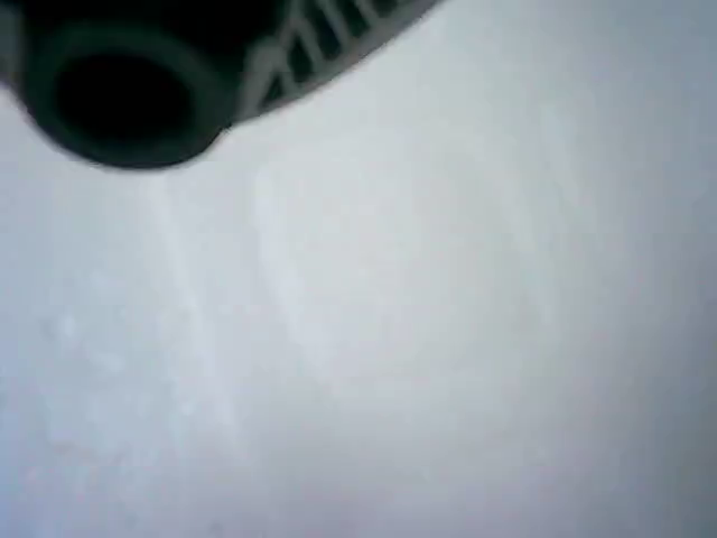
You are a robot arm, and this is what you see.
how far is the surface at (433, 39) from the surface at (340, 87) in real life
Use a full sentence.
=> The 3D distance between the surface at (340, 87) and the surface at (433, 39) comes to 38 millimeters.
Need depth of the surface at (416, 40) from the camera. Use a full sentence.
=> The surface at (416, 40) lies at roughly 185 millimeters from the camera.
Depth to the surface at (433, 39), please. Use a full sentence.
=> In camera coordinates, the surface at (433, 39) has a depth of 185 millimeters.
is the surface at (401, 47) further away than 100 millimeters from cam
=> Yes.
